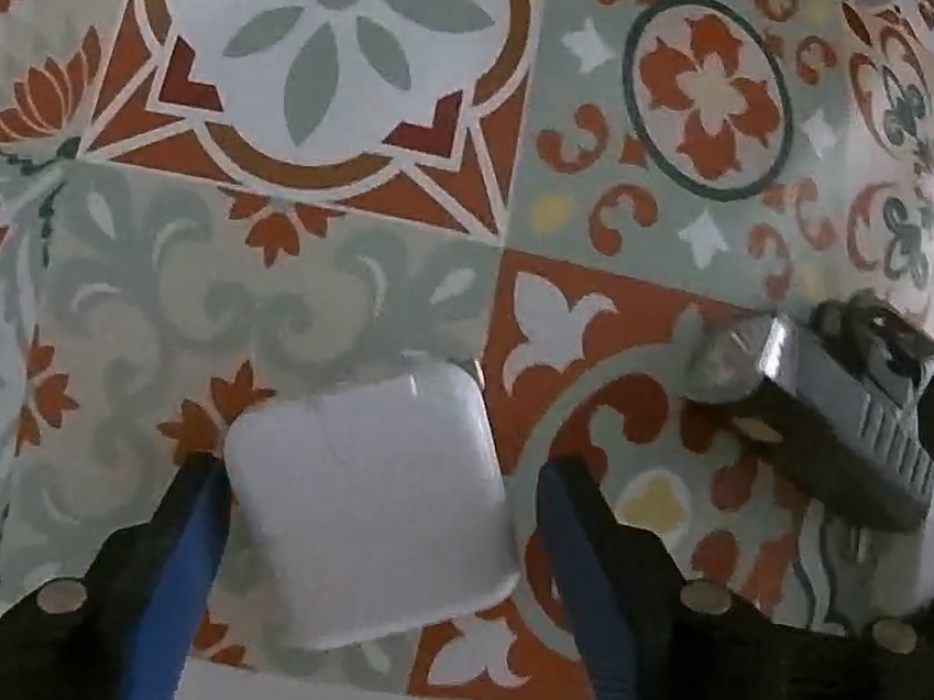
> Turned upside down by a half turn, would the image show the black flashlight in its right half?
No
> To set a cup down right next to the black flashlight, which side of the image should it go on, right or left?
Right
